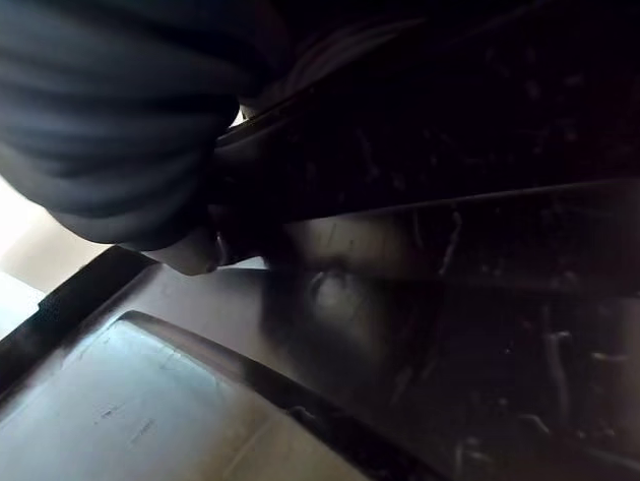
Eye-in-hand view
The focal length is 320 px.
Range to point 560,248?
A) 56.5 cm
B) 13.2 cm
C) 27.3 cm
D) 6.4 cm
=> D)
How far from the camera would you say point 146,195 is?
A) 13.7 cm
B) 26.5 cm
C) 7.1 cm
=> C)
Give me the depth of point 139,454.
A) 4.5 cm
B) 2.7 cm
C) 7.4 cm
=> C)
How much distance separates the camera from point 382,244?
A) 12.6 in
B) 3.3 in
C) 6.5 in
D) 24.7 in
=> B)
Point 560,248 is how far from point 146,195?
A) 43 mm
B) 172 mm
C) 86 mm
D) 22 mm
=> C)
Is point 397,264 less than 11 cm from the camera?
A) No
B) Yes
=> B)
